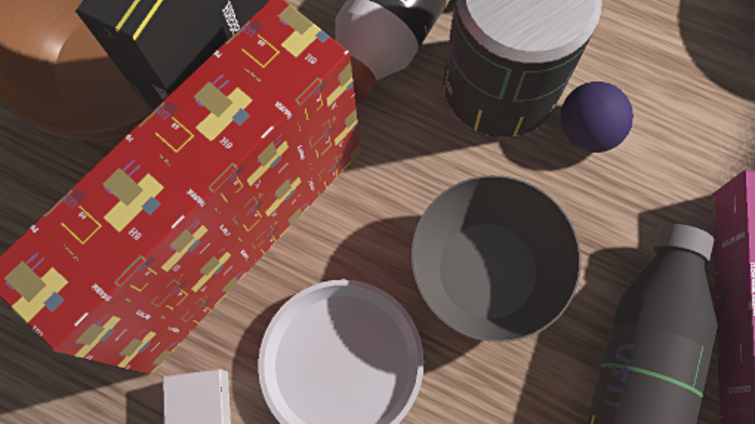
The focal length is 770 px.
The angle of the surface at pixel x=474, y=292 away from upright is 90 degrees.
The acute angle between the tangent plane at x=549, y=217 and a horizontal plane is 72 degrees.
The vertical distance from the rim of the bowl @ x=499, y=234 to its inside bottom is 3.9 cm.
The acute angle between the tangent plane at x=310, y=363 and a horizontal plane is 0 degrees.
